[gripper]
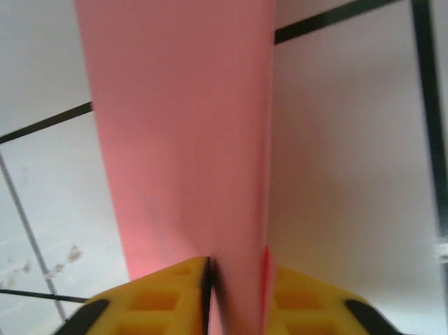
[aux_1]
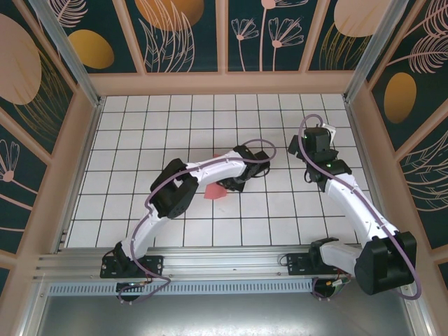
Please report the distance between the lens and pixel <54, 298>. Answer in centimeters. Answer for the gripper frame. 17.5 centimeters
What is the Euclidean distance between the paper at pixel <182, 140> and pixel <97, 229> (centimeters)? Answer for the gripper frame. 7.5 centimeters
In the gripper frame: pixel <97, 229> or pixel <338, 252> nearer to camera pixel <338, 252>
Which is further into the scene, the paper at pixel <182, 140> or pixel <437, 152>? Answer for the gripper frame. the paper at pixel <182, 140>
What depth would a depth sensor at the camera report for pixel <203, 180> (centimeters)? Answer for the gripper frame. 9.9 centimeters
